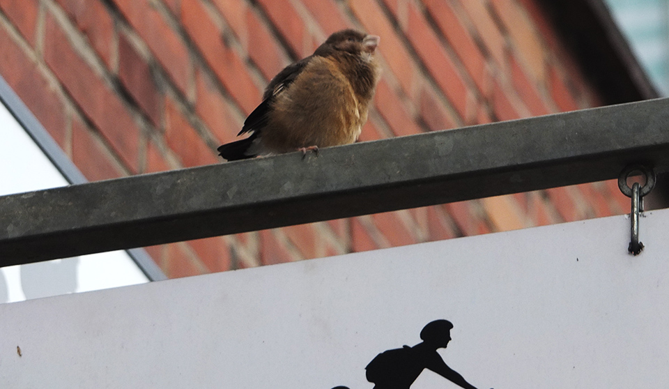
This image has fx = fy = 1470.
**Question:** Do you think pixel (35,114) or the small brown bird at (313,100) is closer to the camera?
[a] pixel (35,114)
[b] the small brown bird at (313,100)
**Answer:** [a]

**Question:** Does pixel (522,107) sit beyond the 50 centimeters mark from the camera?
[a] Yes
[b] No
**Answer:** [a]

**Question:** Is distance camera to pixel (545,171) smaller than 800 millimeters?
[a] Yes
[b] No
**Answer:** [a]

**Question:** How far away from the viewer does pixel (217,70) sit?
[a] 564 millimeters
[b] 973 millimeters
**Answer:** [b]

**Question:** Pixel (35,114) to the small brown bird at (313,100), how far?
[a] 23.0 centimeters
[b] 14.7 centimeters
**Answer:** [a]

